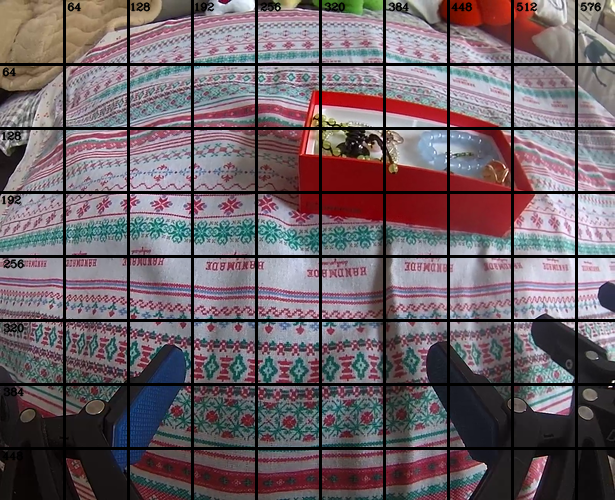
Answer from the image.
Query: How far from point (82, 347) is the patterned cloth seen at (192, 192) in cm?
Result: roughly 15.6 cm
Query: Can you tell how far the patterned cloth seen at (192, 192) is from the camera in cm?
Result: roughly 21.4 cm
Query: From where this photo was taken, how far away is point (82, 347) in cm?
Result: roughly 15.7 cm
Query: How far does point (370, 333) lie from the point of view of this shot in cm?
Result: roughly 17.5 cm
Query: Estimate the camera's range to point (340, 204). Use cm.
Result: roughly 20.6 cm
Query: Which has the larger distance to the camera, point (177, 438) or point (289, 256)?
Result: point (289, 256)
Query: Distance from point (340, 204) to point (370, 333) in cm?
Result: roughly 9.5 cm
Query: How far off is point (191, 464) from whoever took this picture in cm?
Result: roughly 12.3 cm
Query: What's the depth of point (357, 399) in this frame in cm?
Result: roughly 14.7 cm
